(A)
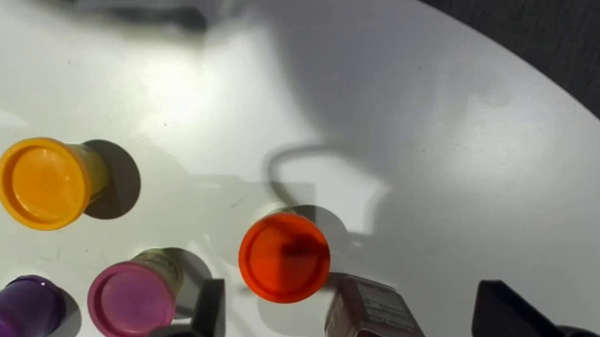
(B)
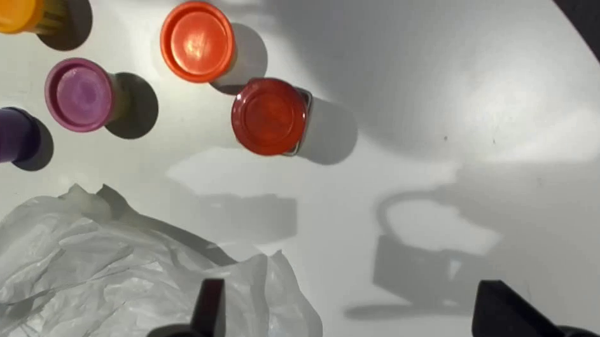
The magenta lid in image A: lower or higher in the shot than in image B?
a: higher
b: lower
b
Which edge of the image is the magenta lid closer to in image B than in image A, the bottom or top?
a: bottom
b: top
b
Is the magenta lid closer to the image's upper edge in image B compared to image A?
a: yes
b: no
a
